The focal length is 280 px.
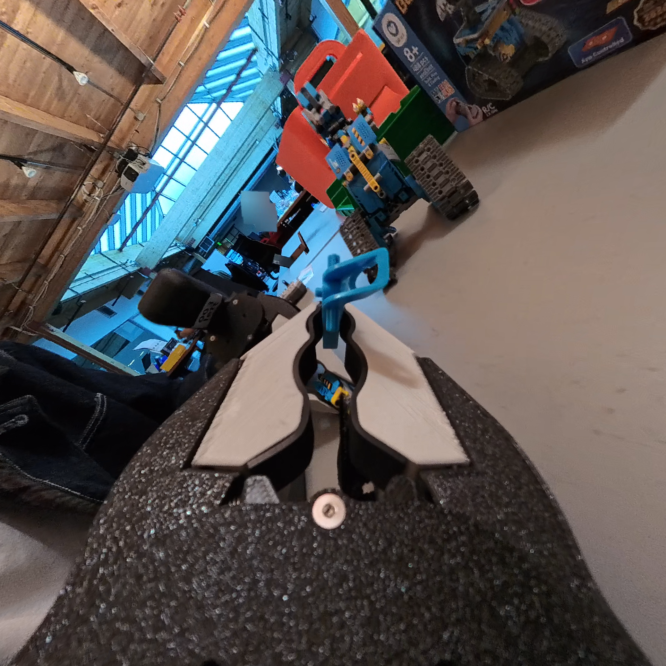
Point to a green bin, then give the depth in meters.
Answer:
(418, 119), 0.531 meters

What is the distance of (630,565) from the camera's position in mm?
94

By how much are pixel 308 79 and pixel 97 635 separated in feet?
3.027

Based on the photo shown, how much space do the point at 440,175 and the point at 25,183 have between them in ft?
17.850

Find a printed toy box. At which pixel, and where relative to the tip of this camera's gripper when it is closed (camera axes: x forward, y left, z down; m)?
(504, 47), offset (0.197, -0.216, -0.343)

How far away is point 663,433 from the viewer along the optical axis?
0.107 m

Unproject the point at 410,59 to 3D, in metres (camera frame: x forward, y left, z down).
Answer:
(0.449, -0.125, -0.440)

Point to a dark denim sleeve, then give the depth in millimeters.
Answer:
(54, 425), 308 millimeters

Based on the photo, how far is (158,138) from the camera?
13.789ft

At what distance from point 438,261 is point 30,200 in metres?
5.704

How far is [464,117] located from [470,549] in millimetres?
636

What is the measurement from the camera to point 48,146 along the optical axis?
3.467 m

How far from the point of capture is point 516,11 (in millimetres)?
311

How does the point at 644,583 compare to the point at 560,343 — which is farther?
the point at 560,343

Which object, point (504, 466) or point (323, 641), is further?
point (504, 466)

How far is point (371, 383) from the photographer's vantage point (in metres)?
0.085

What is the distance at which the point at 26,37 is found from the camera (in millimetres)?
2536

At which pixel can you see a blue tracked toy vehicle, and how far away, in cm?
(382, 169), 32.7 cm

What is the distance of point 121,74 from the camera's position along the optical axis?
3.617 metres

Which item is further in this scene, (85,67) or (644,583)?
(85,67)

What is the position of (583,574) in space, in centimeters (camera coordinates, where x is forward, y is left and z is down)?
(4.7, -4.2, 4.0)
